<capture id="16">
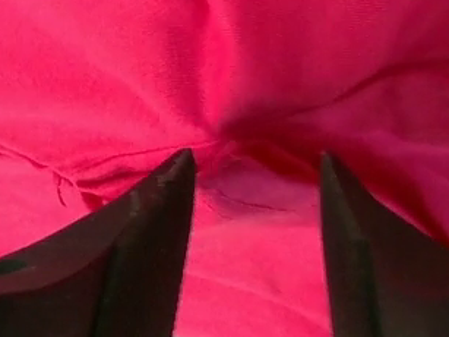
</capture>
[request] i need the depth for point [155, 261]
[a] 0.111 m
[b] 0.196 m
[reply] a
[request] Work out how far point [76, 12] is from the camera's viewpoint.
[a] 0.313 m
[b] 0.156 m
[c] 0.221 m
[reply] b
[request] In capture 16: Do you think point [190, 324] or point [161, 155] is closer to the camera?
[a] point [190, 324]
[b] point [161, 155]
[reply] b
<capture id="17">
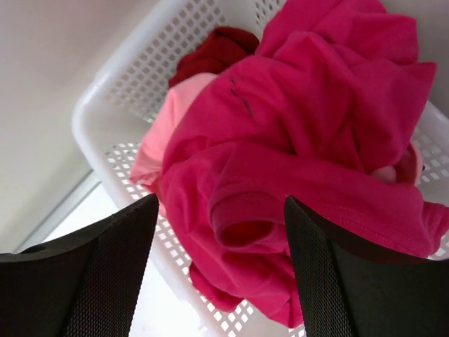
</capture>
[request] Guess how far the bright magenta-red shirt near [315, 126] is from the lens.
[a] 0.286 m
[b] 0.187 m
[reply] b
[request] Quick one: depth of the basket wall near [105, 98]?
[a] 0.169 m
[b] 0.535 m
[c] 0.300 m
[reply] c
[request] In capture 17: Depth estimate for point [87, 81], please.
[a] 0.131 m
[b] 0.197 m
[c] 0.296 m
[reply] c
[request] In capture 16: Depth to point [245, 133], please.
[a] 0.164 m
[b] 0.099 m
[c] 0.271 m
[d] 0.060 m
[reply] a
